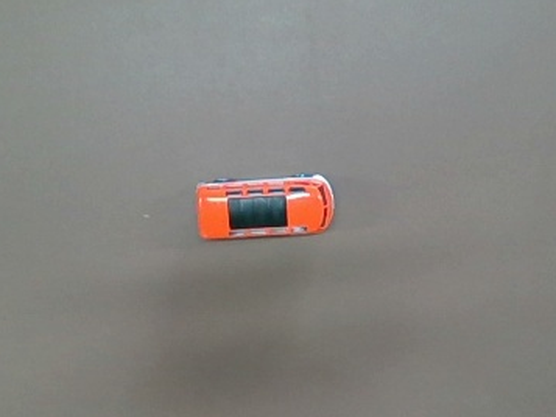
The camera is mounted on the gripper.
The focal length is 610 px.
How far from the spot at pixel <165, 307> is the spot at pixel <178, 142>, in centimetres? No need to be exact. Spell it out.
sixteen centimetres
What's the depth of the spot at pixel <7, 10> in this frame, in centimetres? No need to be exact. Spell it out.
fifty-five centimetres
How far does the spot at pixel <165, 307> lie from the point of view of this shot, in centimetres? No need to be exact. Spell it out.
fifty-nine centimetres
